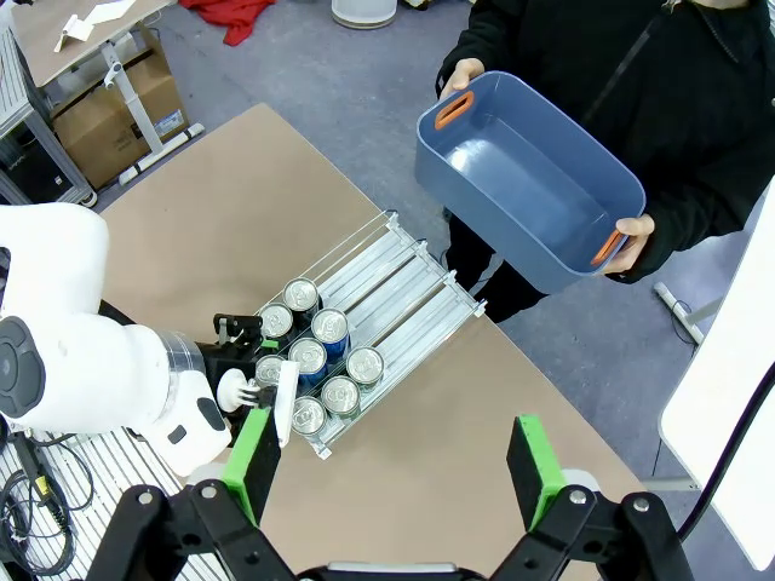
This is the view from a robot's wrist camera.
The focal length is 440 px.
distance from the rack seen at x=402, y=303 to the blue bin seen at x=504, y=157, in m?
Approximately 0.30 m.
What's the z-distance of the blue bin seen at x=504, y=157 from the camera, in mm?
The camera is 608 mm from the blue bin seen at x=504, y=157.
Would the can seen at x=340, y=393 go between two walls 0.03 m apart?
No.
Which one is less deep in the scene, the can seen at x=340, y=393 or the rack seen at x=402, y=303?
Going with the can.
